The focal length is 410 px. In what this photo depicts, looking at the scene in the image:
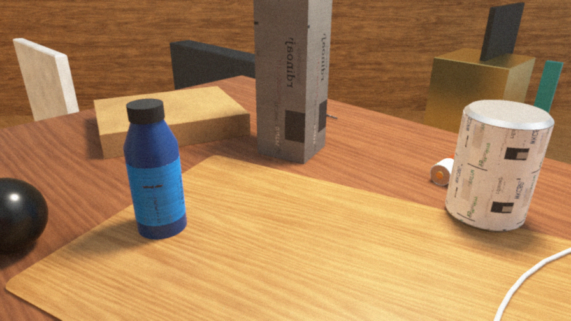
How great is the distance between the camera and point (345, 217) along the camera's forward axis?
0.413 meters

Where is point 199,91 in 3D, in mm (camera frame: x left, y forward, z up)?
(145, 700, 117)

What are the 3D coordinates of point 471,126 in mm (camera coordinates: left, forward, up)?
(-166, 369, 30)

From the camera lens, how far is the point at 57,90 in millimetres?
1243

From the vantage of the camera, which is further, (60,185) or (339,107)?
(339,107)

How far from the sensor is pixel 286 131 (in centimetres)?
52.0

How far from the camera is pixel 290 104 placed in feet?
1.646

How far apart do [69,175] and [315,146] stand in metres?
0.307

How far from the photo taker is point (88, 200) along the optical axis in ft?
1.458

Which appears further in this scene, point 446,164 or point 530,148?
point 446,164

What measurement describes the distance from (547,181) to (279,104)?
0.333m

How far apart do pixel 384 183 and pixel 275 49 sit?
202 millimetres

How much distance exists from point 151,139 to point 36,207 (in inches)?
4.56

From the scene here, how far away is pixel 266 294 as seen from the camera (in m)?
0.317

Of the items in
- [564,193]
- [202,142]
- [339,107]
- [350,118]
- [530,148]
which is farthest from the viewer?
[339,107]

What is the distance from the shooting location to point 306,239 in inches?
14.99

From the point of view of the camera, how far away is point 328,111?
719 mm

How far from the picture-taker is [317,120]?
536 millimetres

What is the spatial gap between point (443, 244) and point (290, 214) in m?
0.147

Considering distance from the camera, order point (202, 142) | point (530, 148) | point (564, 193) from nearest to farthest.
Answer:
point (530, 148) < point (564, 193) < point (202, 142)

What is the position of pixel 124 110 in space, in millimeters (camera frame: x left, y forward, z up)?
(237, 608, 74)

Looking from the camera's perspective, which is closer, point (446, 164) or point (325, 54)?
point (446, 164)

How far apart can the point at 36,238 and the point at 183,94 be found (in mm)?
372
